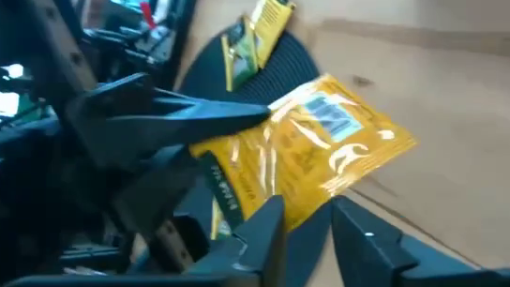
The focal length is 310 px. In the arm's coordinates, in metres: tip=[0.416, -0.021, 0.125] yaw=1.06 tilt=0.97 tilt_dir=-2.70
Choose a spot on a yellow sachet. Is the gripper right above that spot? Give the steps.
Yellow sachet: pixel (324, 141)
Where the gripper would land: (312, 212)
Offset right in the image ≈ -0.002 m
Offset up in the image ≈ 0.026 m
Image right, in the arm's axes = (cos(yaw), sin(yaw)) = (cos(1.06), sin(1.06)) = (0.489, 0.872)
Image up, in the arm's axes = (-sin(yaw), cos(yaw)) = (-0.872, 0.489)
Move = offset right · image right + offset up · image up = -0.002 · (0.489, 0.872) + 0.026 · (-0.872, 0.489) = (-0.024, 0.011) m
New position = tip + move = (0.416, -0.021) + (-0.024, 0.011) = (0.392, -0.010) m
Length of the move = √((-0.024)² + 0.011²) = 0.026 m
Lined up (within 0.02 m)? 0.026 ≥ 0.02, so no
